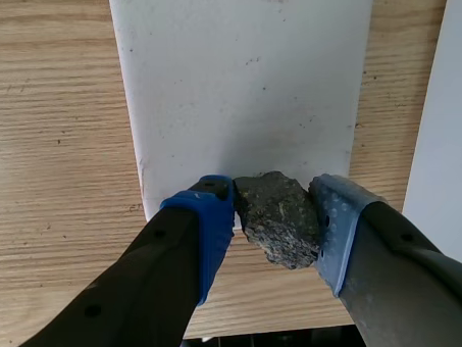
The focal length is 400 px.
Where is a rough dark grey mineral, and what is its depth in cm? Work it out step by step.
Pixel: (275, 209)
Endpoints: (243, 228), (315, 214)
Size in pixels = √((315 − 243)² + (228 − 214)²) = 73 px
True size ≈ 2.3 cm
Distance = focal length × true size ÷ size in pixels = 400 × 2.3 ÷ 73 = 12.6 cm
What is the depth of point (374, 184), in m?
0.135
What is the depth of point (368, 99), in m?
0.118
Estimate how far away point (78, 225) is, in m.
0.133
